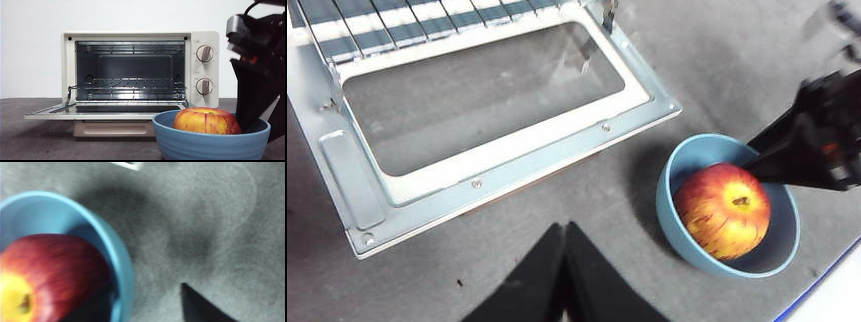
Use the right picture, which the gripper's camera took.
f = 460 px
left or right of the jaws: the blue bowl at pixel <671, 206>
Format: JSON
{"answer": "right"}
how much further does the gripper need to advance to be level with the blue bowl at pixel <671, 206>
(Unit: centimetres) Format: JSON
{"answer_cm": 19.9}
